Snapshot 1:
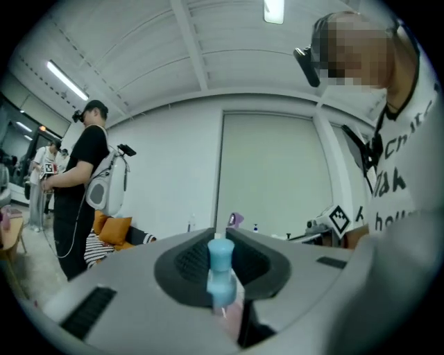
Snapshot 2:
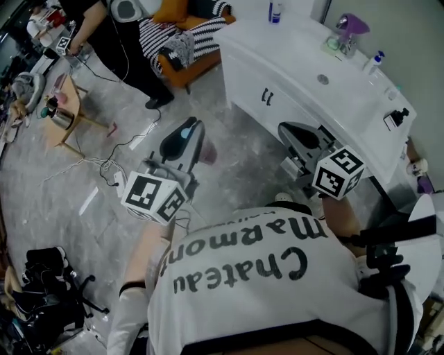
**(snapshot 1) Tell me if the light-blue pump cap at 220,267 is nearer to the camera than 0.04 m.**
no

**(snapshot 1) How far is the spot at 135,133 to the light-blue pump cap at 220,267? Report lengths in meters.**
2.37 m

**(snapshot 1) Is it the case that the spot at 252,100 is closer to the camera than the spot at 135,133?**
yes

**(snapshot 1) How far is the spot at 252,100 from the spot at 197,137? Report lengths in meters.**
0.99 m

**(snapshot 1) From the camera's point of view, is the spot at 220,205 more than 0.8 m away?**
yes

